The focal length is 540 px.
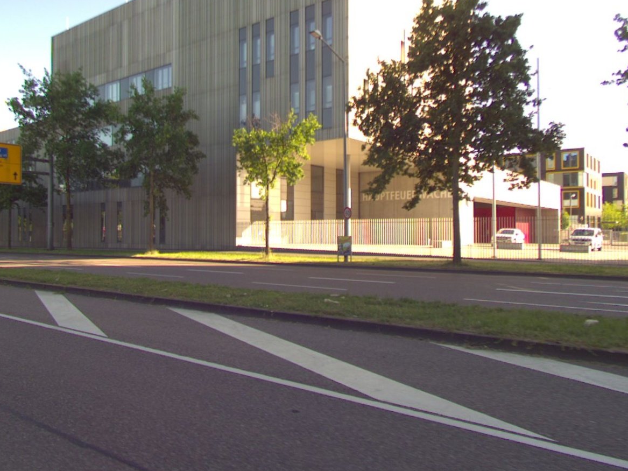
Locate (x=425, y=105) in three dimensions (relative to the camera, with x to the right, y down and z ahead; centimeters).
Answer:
(482, -553, 2386)

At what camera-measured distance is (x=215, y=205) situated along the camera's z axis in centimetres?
4023

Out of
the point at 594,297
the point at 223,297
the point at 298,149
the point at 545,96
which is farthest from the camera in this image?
the point at 298,149

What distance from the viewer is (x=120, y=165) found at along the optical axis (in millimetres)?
39551

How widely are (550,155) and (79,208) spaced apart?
4259 centimetres

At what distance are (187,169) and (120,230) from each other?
53.6ft

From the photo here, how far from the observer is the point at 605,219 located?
25.9 m

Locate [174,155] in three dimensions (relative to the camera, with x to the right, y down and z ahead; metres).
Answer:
(-9.22, -5.08, 34.41)

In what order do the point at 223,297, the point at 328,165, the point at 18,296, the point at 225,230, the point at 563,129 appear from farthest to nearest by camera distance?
the point at 328,165 > the point at 225,230 > the point at 563,129 > the point at 18,296 > the point at 223,297

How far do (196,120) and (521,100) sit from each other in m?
21.9

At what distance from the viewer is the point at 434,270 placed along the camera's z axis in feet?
71.5

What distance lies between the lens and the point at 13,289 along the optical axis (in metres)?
12.7

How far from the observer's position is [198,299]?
31.7 feet

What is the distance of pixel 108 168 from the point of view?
119 ft

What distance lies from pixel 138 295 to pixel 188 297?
48.5 inches

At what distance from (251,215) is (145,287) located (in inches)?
1141

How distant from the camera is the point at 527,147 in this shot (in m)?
21.6

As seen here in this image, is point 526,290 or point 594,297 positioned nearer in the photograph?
point 594,297

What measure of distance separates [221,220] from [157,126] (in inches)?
333

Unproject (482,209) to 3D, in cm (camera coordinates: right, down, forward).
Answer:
(2347, -367, 7841)

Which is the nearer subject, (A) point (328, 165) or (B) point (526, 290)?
(B) point (526, 290)

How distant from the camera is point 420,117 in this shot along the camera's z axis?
2233 centimetres

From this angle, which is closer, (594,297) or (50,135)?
(594,297)
